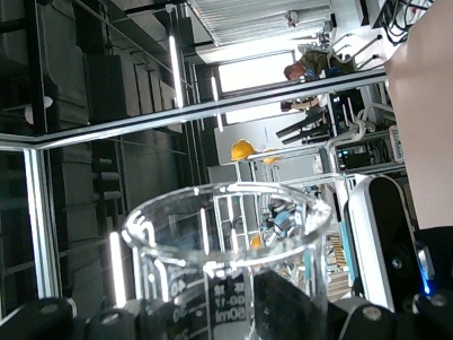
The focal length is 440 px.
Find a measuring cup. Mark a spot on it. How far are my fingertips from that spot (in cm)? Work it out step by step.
Where the fingertips would meet: at (252, 270), depth ~ 16.4 cm
Measuring cup: at (219, 330), depth ~ 9.3 cm
Forward = object depth - fingertip depth = 9.3 - 16.4 = -7.1 cm
Right of the fingertips ~ -0.2 cm
Down from the fingertips ~ -1.3 cm
Distance = sqrt(forward**2 + right**2 + down**2) = sqrt((-7.1)**2 + (-0.2)**2 + (-1.3)**2) = 7.2 cm
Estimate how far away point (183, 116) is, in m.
1.345
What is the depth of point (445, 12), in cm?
78.2
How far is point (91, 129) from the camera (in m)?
1.371
